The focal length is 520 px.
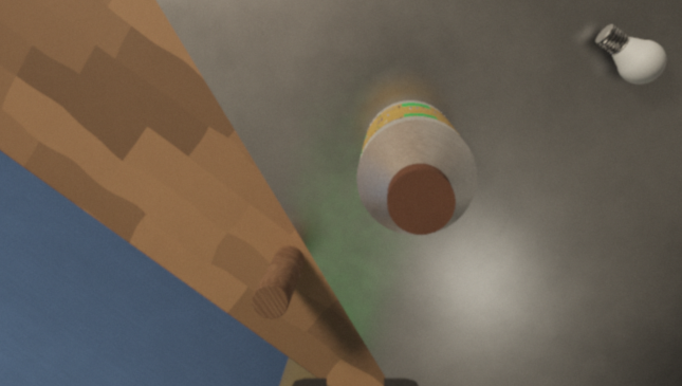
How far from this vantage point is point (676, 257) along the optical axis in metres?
0.366

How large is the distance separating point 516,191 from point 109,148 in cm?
29.5

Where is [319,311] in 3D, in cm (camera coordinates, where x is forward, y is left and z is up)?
(40.4, 1.6, -9.1)

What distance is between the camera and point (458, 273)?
384 millimetres

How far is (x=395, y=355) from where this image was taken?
0.407 m

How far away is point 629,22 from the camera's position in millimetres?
327

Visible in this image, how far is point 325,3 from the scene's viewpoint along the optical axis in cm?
34.1

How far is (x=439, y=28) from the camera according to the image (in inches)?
13.33

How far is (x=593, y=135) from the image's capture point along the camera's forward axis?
1.144 feet

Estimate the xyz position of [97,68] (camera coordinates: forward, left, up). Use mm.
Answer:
(368, 172, 88)

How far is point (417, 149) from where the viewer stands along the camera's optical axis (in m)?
0.247

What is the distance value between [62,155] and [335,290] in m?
0.226
